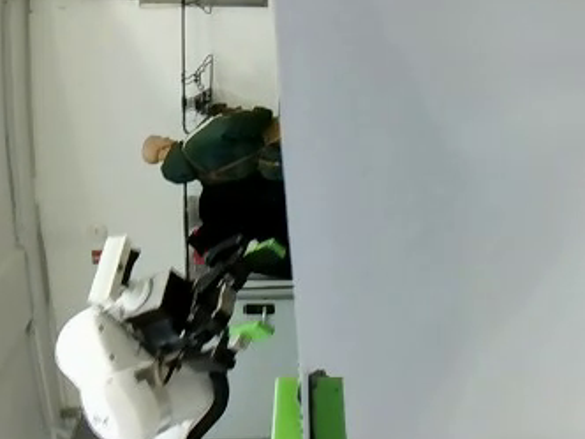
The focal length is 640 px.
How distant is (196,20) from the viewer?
4113 millimetres

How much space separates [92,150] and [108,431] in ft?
12.76

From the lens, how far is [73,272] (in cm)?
462.1

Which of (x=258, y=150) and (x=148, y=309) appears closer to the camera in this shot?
(x=148, y=309)

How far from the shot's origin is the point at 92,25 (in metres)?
4.08

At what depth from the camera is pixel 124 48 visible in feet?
13.55

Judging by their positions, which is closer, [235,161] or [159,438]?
[159,438]

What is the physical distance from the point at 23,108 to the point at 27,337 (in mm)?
1662

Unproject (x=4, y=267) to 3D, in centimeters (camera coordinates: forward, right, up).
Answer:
(386.4, -188.1, -30.6)

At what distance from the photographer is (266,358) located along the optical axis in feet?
16.18

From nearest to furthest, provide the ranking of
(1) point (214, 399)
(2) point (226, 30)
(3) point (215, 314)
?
(3) point (215, 314) < (1) point (214, 399) < (2) point (226, 30)

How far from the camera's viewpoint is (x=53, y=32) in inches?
160.19

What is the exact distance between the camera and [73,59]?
413.3 cm

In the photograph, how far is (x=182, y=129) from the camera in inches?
170.28

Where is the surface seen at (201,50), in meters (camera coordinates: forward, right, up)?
(4.181, -0.615, 1.143)

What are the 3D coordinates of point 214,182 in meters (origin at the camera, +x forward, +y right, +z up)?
(3.773, -0.467, 0.220)

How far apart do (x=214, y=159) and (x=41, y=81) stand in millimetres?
1615

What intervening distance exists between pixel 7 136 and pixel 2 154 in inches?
5.73

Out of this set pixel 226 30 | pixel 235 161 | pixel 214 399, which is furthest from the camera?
pixel 226 30

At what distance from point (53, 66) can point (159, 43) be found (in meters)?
0.77

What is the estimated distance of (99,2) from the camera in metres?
4.03

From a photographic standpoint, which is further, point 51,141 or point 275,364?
point 275,364

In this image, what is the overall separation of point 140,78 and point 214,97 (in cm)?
52.9
